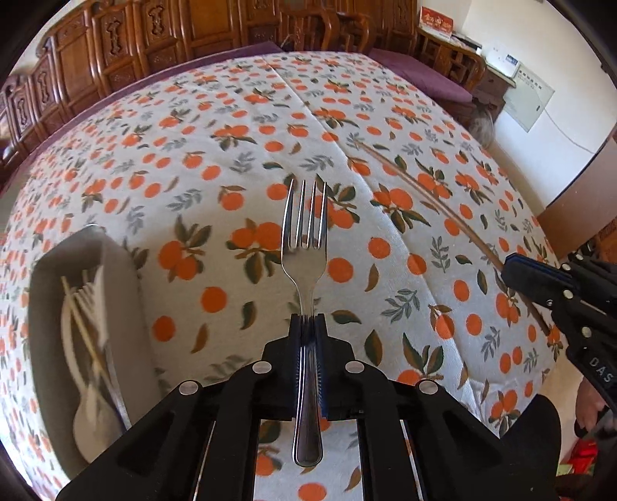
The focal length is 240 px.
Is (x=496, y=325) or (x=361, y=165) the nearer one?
(x=496, y=325)

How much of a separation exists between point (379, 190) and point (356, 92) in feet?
0.792

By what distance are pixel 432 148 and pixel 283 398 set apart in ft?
1.127

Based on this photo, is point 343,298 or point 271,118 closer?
point 343,298

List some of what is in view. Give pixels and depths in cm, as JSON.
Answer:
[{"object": "silver fork", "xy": [304, 263], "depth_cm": 15.2}, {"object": "grey utensil box", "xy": [116, 289], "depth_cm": 12.6}]

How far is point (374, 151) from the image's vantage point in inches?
9.99

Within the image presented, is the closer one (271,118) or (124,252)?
(124,252)

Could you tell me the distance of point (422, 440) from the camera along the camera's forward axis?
0.163ft

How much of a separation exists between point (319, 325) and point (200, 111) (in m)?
0.347

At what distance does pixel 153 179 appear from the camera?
0.216m

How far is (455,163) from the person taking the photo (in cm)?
26.7

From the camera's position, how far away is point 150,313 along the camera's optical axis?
0.519 ft

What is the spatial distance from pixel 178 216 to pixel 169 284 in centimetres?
6.8

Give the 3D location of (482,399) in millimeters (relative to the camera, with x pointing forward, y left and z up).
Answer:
(143, -157, -124)

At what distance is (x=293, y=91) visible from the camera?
1.010ft

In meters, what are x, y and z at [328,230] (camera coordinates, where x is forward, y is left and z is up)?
(0.201, -0.017, 0.027)

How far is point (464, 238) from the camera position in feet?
0.697

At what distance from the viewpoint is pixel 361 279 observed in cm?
18.4
